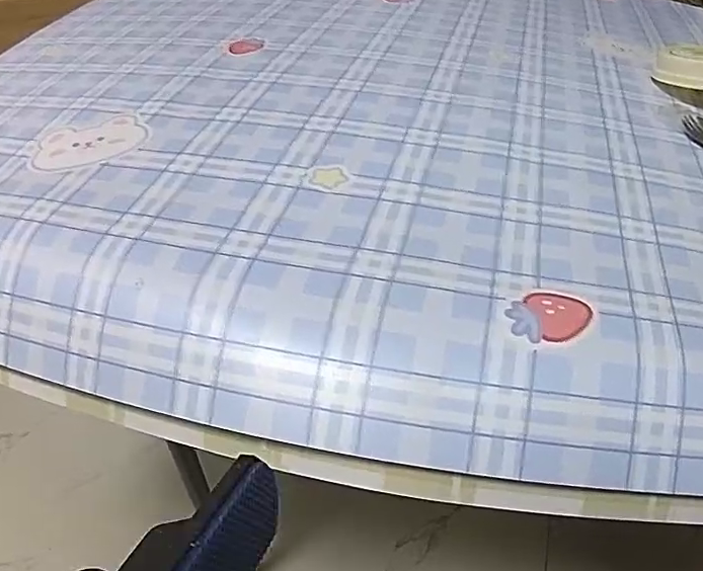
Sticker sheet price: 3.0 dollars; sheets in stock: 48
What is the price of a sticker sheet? 3.0 dollars
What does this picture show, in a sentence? It shows a nearly empty table with a blue plaid surface and cute cartoon prints, with a dark gripper finger just below its edge.
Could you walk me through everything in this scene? A table with a glossy blue and white plaid surface fills most of the view, decorated with printed strawberries, a yellow star and a white bear face. Part of a pale yellow object and the tines of a fork show at the right edge. Below the table there is a pale floor, and a dark, ridged gripper finger reaches in from the bottom left.
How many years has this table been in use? I can't tell from the photo how long the table has been in use.
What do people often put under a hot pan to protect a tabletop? A trivet
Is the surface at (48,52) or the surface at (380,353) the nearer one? The surface at (380,353)
